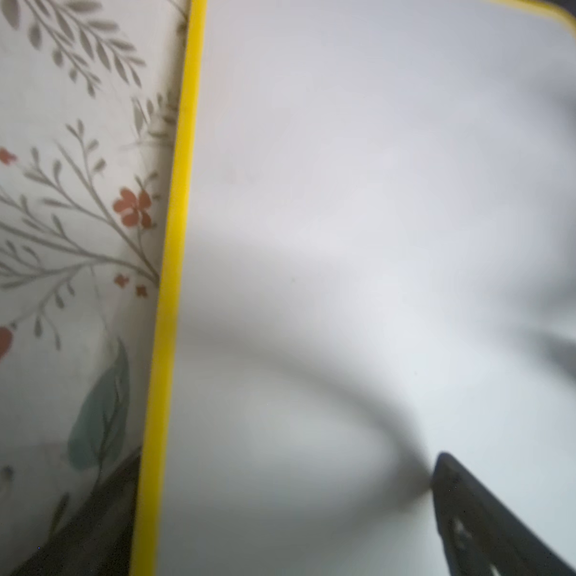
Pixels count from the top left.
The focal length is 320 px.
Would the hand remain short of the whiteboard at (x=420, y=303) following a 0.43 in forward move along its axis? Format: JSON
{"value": true}
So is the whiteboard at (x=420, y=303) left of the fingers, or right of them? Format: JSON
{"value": "right"}
